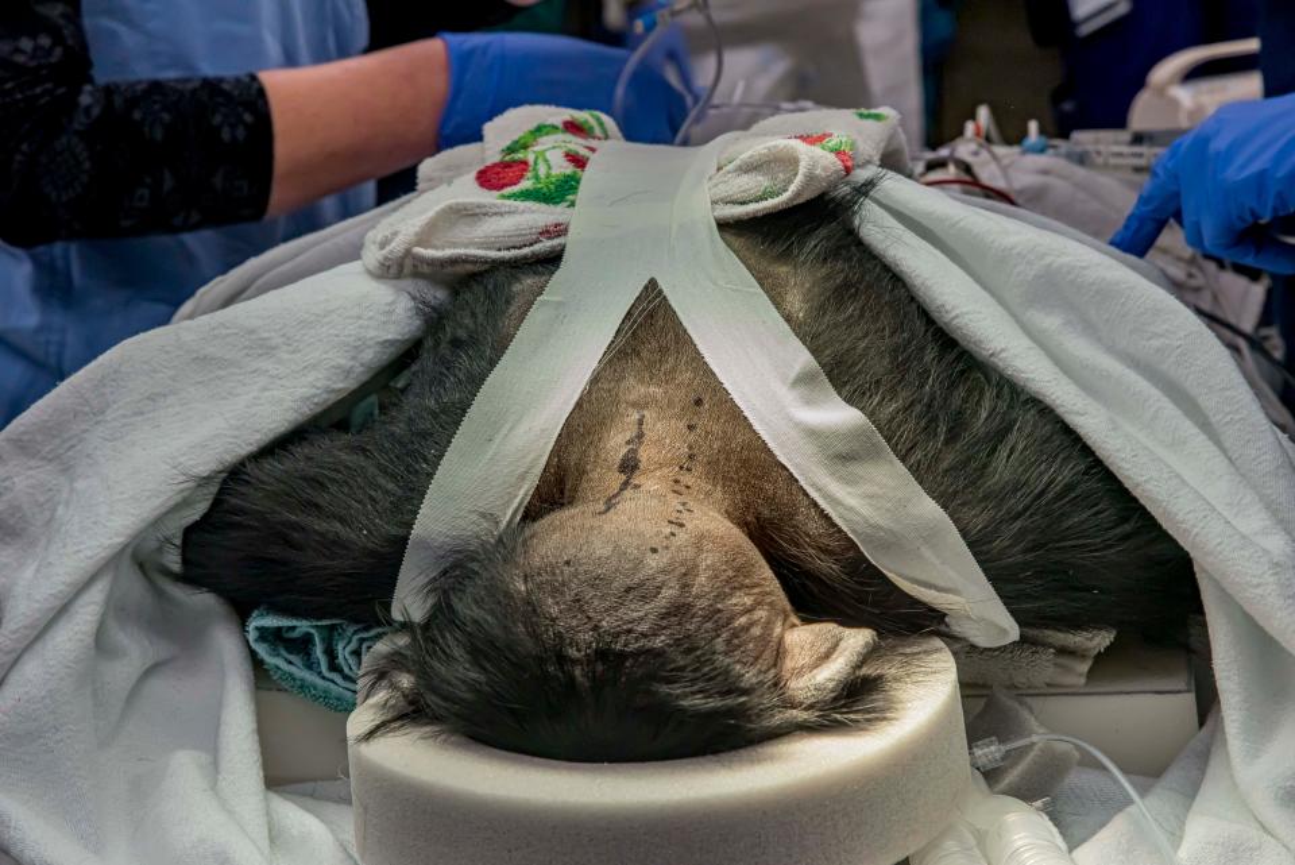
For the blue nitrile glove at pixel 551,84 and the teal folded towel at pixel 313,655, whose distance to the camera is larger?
Farther: the blue nitrile glove
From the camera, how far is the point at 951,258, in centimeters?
Depth: 124.3 centimeters.
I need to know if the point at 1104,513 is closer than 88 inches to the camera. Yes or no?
Yes
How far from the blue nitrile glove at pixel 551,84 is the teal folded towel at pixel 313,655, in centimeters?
Looks like 73.1 centimeters.
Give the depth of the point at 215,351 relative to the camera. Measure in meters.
About 1.248 meters.
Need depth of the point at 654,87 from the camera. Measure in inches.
72.6 inches or so.
